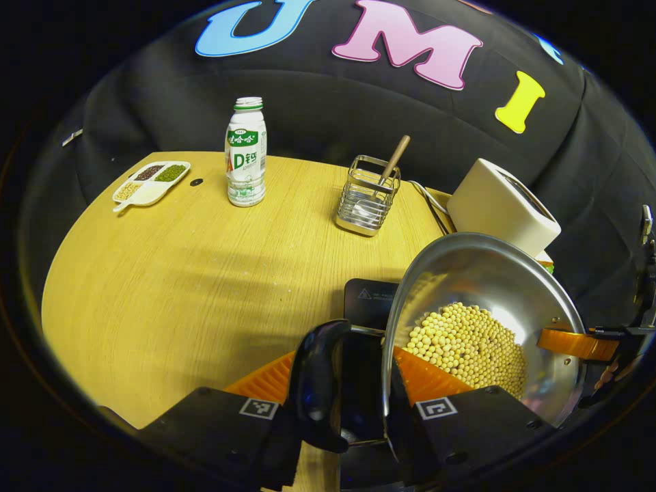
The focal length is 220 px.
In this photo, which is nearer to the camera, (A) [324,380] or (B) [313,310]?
(A) [324,380]

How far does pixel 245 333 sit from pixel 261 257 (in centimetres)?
11.8

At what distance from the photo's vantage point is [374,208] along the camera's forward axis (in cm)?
30.3

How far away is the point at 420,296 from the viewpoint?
0.179 m

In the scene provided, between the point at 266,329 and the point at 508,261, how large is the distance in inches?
11.01

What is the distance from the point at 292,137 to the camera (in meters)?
0.523

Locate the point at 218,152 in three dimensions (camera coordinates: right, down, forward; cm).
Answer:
(-30.1, -28.3, 48.7)

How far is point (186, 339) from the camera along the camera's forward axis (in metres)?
0.183

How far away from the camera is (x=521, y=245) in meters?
0.237

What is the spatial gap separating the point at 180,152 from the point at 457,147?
31.42 inches

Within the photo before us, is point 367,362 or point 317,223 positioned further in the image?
point 317,223

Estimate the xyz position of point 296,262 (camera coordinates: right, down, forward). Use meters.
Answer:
(-0.042, 0.024, 0.288)

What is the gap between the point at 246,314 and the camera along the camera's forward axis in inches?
8.81

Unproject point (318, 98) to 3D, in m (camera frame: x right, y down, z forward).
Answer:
(-0.036, -0.424, 0.437)

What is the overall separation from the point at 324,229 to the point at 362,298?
167 millimetres

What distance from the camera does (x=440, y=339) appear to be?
16.4 cm

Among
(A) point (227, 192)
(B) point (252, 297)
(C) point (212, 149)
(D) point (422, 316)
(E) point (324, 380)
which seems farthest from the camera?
(C) point (212, 149)

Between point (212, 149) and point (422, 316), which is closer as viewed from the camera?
point (422, 316)

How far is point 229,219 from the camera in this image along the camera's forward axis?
1.072ft

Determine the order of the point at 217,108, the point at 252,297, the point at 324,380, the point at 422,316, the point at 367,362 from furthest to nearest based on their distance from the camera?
the point at 217,108, the point at 252,297, the point at 422,316, the point at 367,362, the point at 324,380

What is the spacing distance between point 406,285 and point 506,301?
0.185 meters

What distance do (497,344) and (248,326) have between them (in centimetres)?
27.6

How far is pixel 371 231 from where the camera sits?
33.2cm
